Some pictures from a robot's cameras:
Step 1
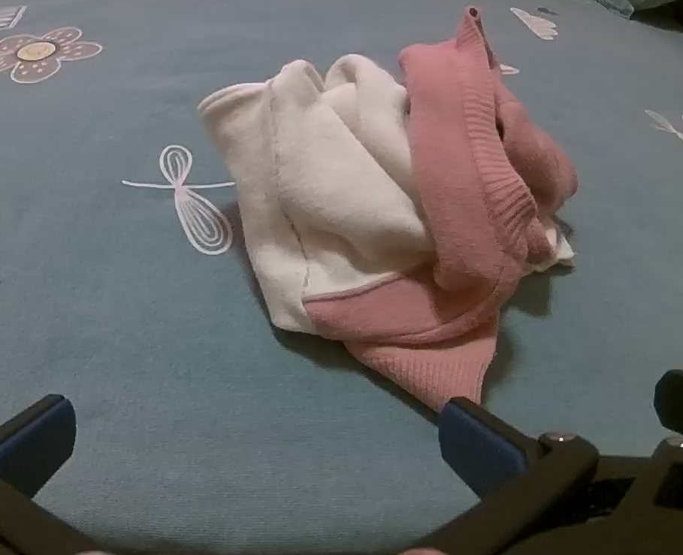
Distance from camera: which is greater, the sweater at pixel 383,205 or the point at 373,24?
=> the point at 373,24
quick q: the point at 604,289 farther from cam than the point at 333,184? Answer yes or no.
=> yes
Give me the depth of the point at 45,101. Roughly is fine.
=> about 500 millimeters
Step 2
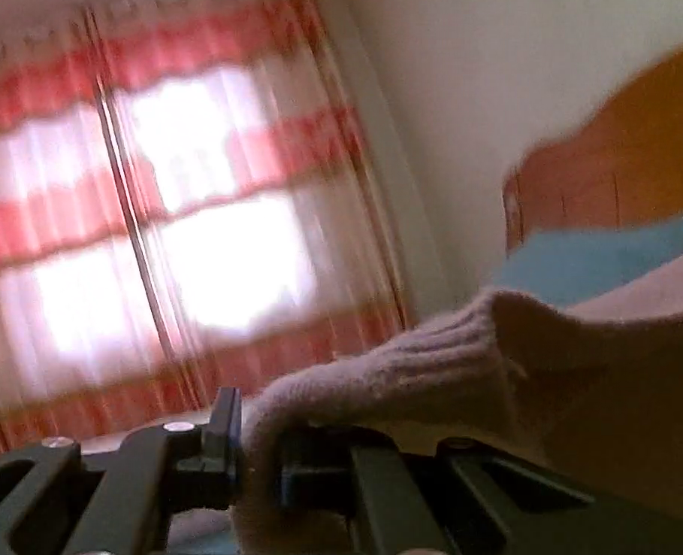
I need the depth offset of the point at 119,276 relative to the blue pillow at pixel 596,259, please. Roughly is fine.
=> about 1121 millimeters
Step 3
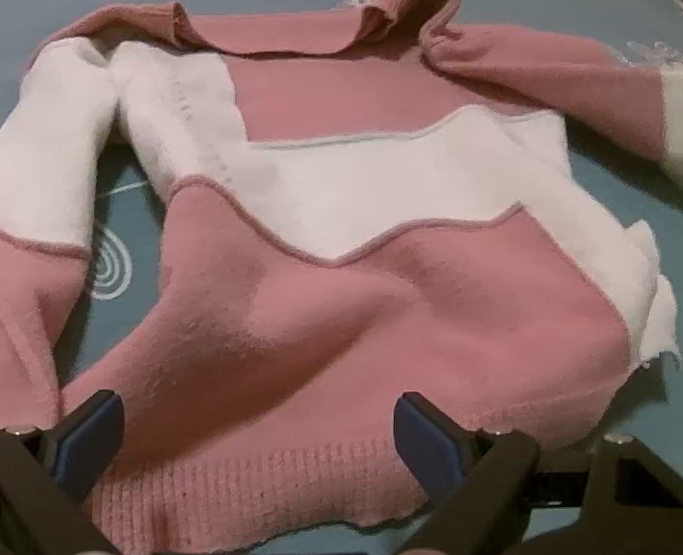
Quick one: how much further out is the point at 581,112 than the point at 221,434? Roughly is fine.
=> about 166 millimeters
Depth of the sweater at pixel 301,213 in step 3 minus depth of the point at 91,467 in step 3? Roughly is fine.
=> about 193 millimeters
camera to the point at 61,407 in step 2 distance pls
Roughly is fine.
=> about 2248 millimeters
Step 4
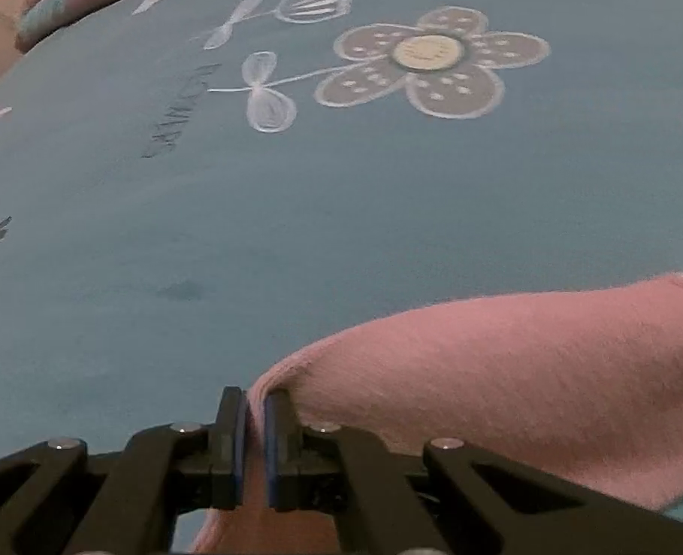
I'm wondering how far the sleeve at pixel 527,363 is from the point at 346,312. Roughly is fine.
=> about 132 millimeters
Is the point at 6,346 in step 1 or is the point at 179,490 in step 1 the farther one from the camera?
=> the point at 6,346 in step 1
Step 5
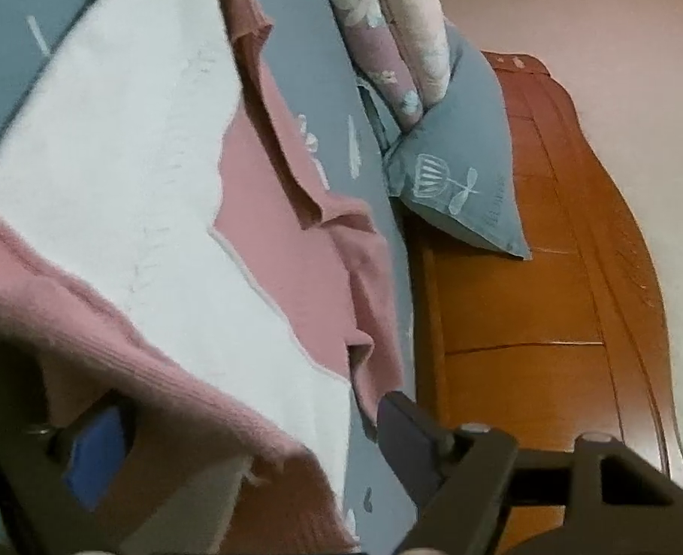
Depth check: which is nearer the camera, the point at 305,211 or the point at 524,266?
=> the point at 305,211
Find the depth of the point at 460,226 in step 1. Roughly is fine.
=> about 290 millimeters
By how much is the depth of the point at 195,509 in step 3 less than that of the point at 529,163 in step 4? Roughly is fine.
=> 104 millimeters
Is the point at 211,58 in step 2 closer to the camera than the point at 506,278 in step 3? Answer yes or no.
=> no
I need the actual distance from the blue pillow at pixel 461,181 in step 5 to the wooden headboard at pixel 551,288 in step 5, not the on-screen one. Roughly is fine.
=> about 343 millimeters
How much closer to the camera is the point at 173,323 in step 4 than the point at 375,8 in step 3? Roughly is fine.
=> 134 millimeters
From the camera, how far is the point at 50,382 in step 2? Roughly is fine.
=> about 2248 millimeters
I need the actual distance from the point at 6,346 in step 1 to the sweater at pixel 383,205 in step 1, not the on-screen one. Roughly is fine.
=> about 242 millimeters
